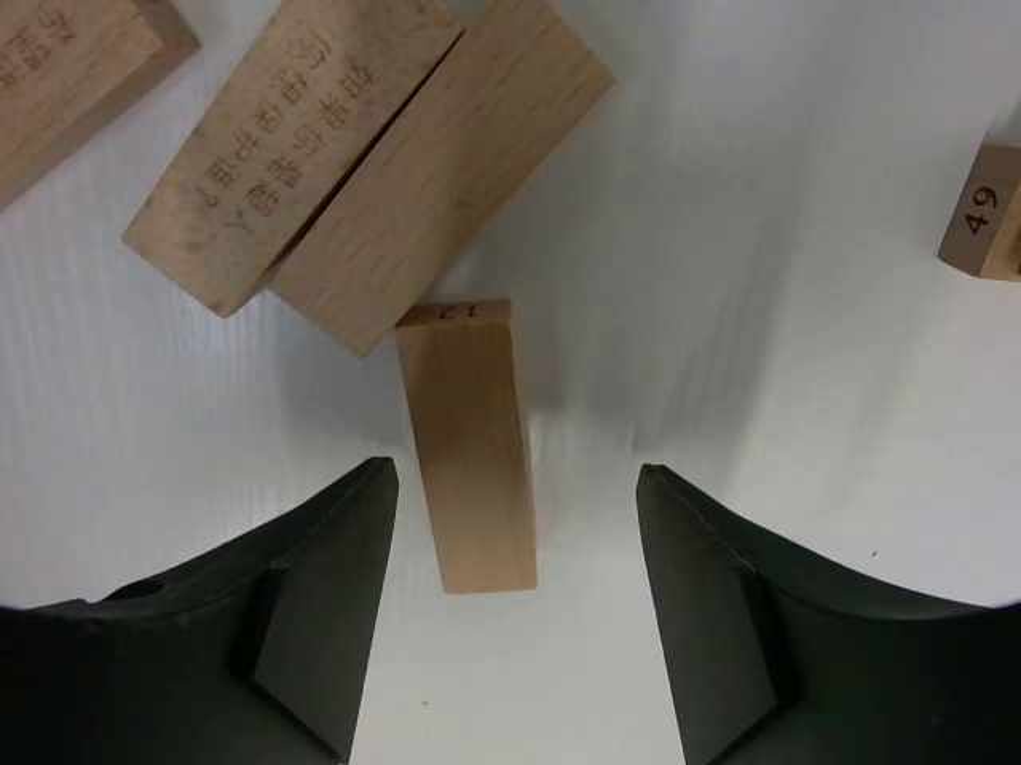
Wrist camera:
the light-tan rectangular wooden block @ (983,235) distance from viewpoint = 123 millimeters
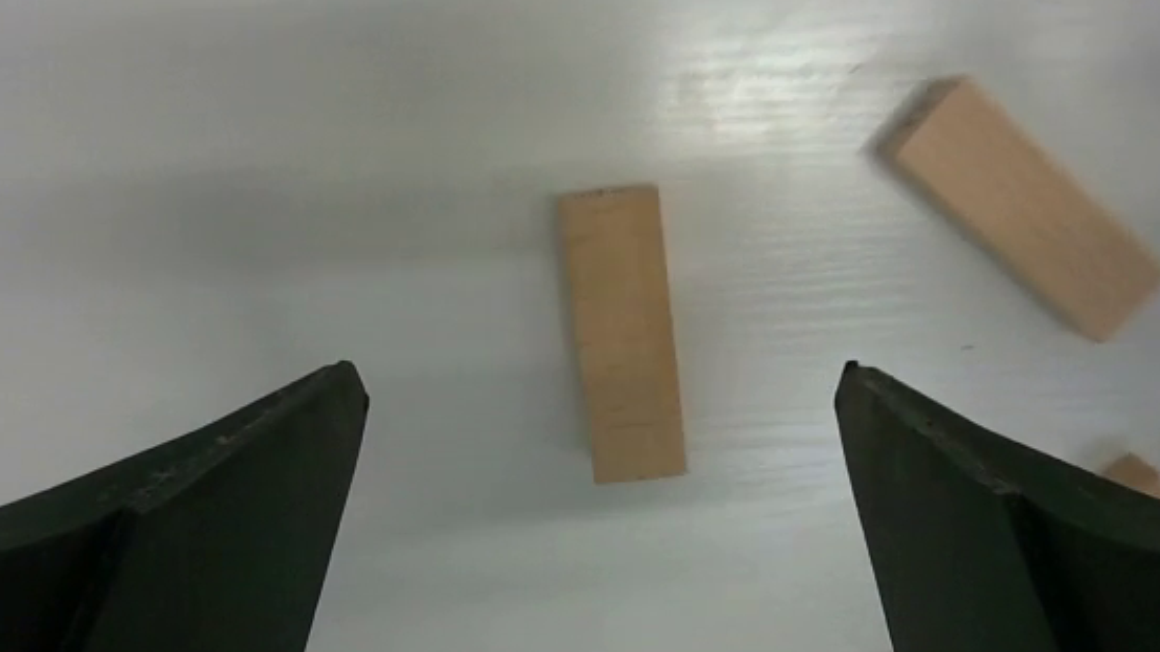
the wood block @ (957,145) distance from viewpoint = 196 millimeters
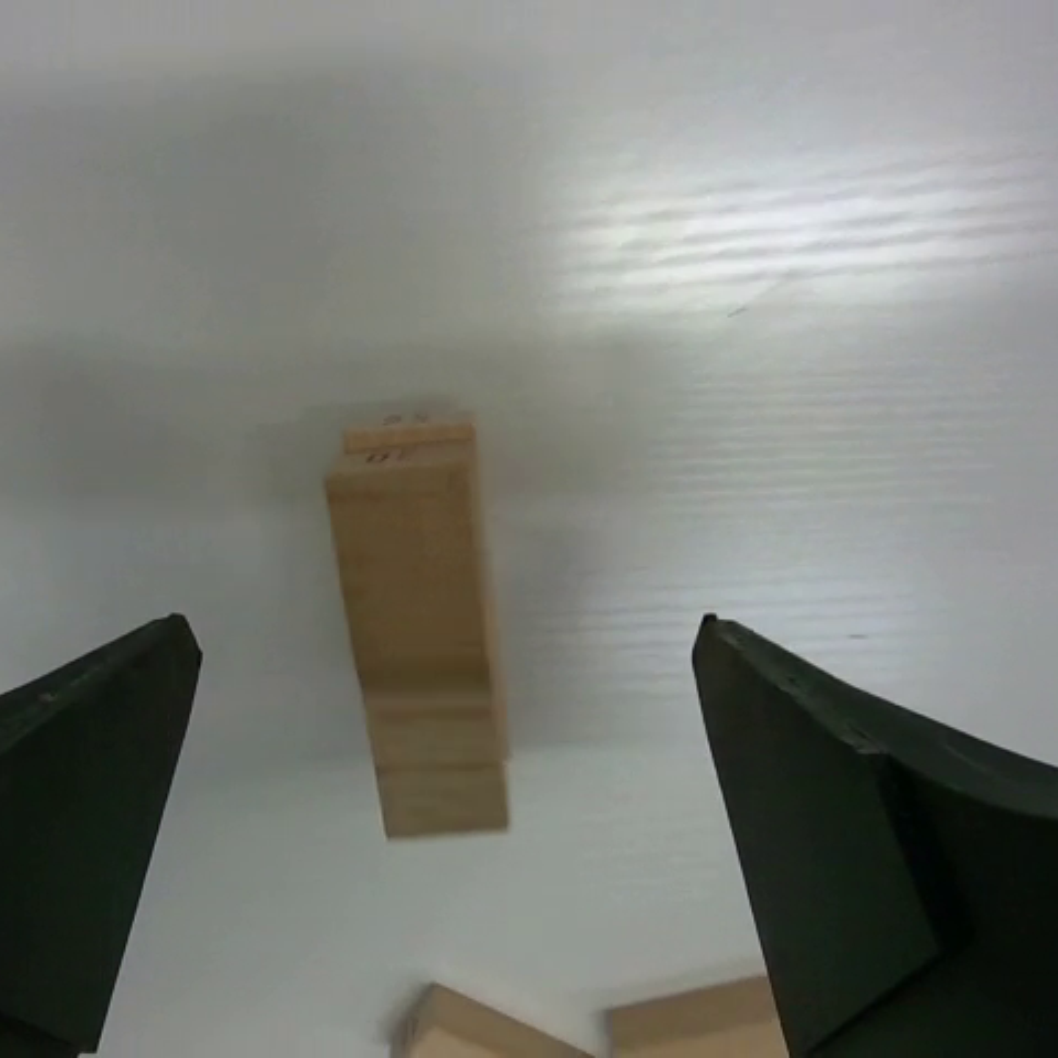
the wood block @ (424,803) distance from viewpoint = 159 millimeters
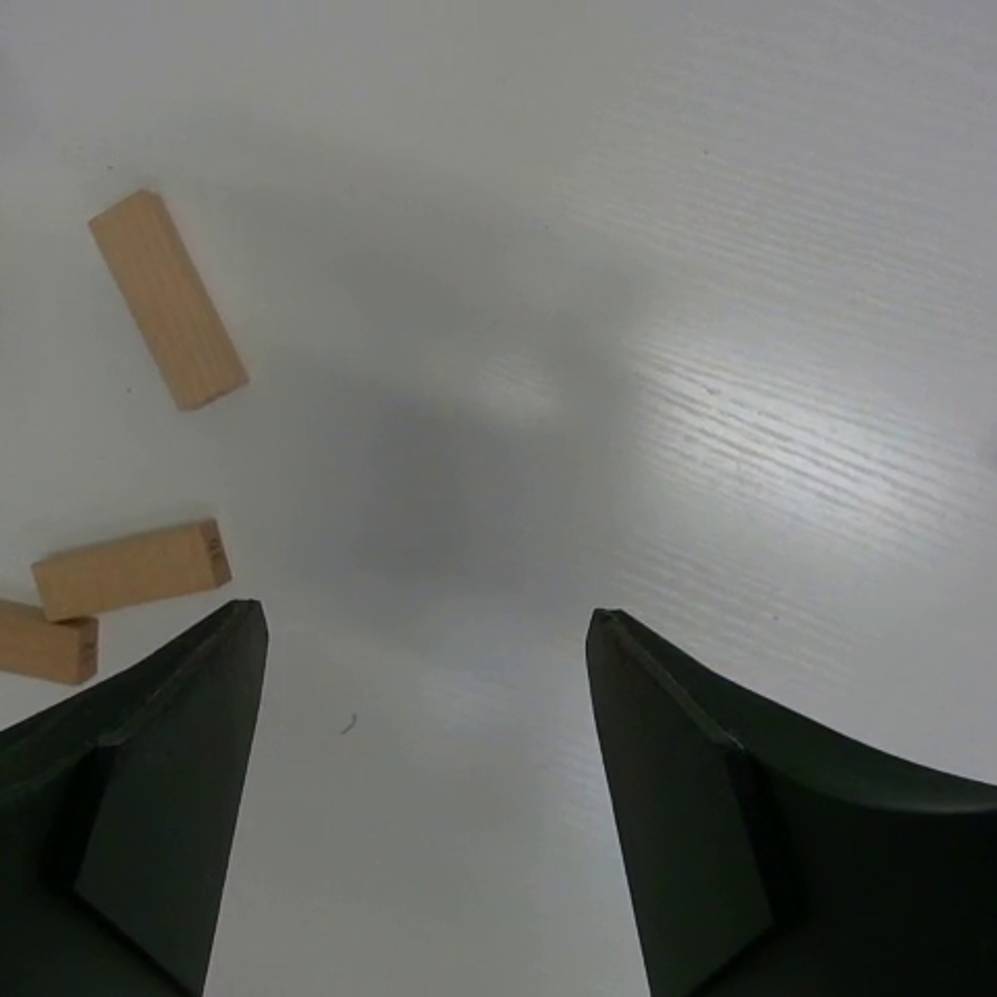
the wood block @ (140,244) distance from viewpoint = 287 millimeters
